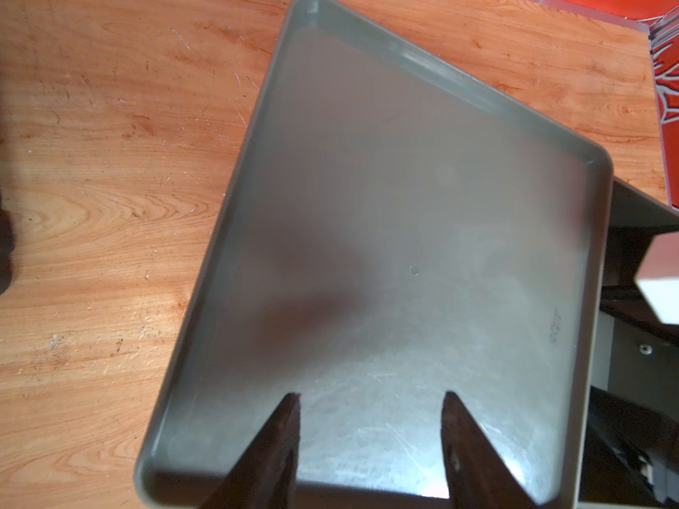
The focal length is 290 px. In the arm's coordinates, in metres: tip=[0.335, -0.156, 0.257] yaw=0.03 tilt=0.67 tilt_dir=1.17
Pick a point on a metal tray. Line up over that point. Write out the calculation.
Metal tray: pixel (400, 276)
Going straight down, the gripper lands at: (341, 371)
Error right in the image ≈ 0.027 m
Error up in the image ≈ 0.042 m
Image right, in the arm's axes = (cos(yaw), sin(yaw)) = (cos(0.03), sin(0.03)) = (1.000, 0.030)
Image up, in the arm's axes = (-sin(yaw), cos(yaw)) = (-0.030, 1.000)
Move = error right * image right + error up * image up = 0.027 * (1.000, 0.030) + 0.042 * (-0.030, 1.000) = (0.026, 0.043) m
New position = tip + move = (0.335, -0.156) + (0.026, 0.043) = (0.361, -0.113) m
Length of the move = sqrt(0.026^2 + 0.043^2) = 0.050 m
Lined up before the move (within 0.02 m)? 0.050 >= 0.02, so no
